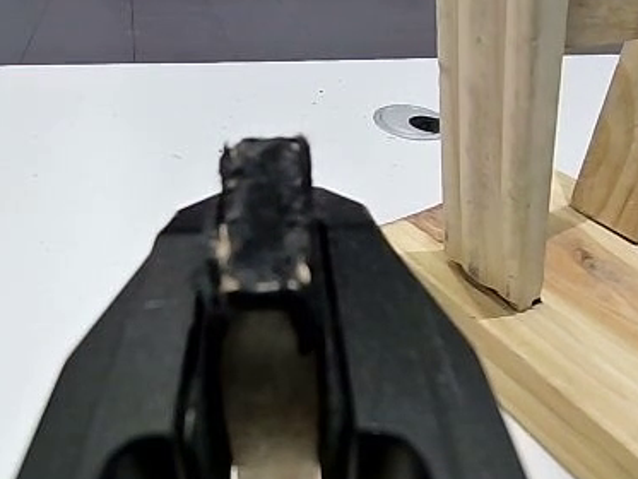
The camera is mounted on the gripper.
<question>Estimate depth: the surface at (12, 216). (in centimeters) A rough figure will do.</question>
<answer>The camera's distance to the surface at (12, 216) comes out to 25 cm.</answer>
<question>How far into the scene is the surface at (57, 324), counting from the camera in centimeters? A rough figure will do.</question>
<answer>Seen from the camera, the surface at (57, 324) lies at a depth of 20 cm.</answer>
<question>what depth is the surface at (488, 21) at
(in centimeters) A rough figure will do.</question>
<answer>Measured from the camera, the surface at (488, 21) is 16 cm away.</answer>
